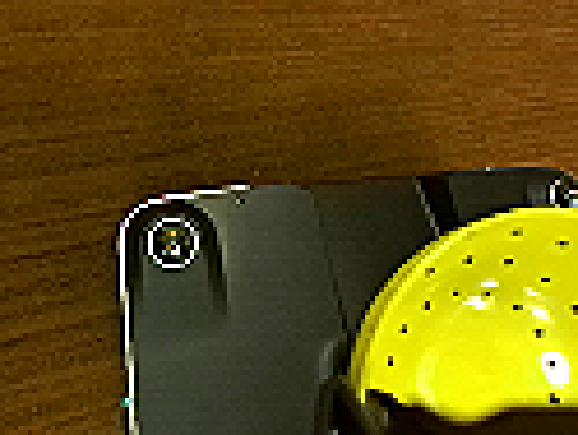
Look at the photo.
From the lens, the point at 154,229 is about 442 mm away.
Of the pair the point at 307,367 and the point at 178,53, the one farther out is the point at 178,53.
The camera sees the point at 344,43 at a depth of 886 mm.
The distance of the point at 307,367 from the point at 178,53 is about 627 mm.
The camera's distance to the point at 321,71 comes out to 866 mm.
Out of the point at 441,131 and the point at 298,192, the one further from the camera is the point at 441,131.
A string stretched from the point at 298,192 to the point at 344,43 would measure 514 mm.
